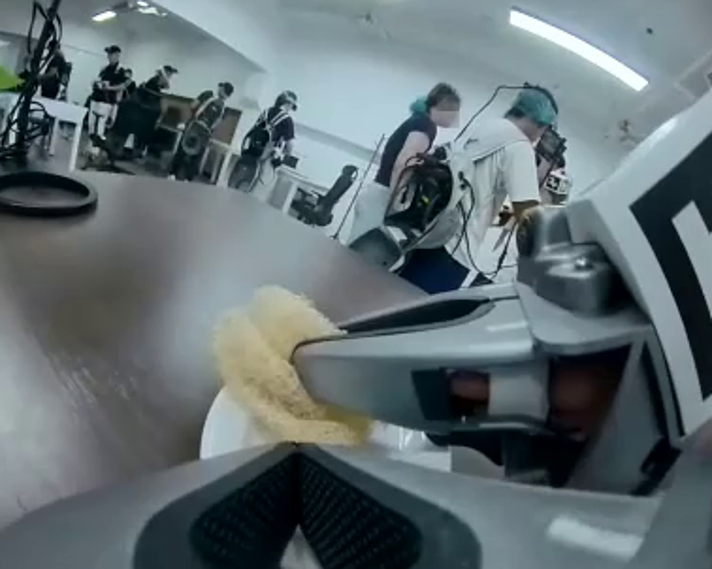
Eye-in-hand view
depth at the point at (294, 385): 13 centimetres
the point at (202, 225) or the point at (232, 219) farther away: the point at (232, 219)
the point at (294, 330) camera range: 14 centimetres
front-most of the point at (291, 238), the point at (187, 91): the point at (291, 238)
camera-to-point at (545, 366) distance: 8 centimetres
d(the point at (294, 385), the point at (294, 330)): 3 centimetres
